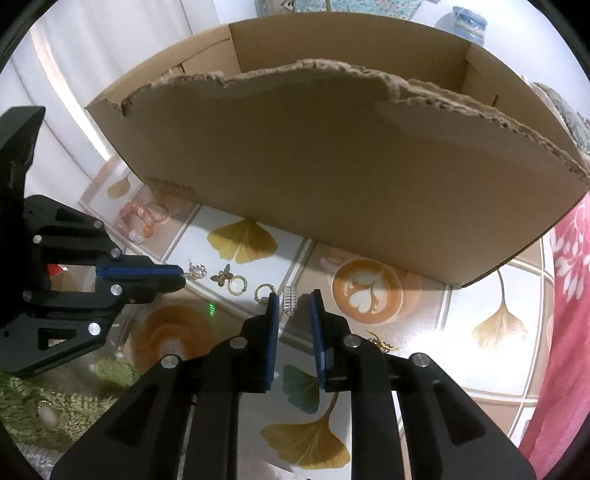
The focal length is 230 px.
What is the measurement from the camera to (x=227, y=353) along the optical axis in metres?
0.071

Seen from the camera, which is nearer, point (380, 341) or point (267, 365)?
point (267, 365)

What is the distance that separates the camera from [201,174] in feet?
0.415

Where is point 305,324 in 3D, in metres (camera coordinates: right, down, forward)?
(0.007, 0.045, 0.123)

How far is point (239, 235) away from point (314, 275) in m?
0.059

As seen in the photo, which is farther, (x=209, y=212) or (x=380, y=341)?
(x=209, y=212)

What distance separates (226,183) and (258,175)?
0.100 feet

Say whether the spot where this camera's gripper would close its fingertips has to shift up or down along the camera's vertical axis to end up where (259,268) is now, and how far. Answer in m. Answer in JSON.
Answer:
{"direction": "up", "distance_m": 0.021}

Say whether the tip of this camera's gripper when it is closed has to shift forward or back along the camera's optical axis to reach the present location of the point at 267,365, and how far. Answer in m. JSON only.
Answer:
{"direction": "back", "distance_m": 0.059}

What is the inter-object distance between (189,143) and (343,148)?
0.078 m

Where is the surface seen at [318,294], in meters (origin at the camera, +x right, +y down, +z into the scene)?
(0.014, 0.026, 0.117)

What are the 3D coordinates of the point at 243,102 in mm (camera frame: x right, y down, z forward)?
(-17, -49, 66)

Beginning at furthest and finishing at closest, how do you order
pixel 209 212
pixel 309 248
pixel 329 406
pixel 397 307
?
1. pixel 209 212
2. pixel 309 248
3. pixel 397 307
4. pixel 329 406

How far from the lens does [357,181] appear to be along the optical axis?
0.082 metres

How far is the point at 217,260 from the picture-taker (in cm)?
14.9

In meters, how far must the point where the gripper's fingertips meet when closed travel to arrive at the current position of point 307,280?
0.018

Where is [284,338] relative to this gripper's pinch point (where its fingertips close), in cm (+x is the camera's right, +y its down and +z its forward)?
(-0.5, 1.6, -0.9)

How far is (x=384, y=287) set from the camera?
0.416 ft

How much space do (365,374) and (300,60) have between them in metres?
0.307

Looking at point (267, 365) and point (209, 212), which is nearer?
point (267, 365)

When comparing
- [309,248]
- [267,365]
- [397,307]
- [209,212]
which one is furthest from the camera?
[209,212]

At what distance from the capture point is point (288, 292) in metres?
0.133

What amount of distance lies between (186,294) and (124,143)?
0.125 meters

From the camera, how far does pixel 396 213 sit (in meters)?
0.088

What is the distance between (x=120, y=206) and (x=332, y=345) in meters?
0.246

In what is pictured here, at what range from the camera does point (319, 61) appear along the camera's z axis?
0.046m

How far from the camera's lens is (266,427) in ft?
0.316
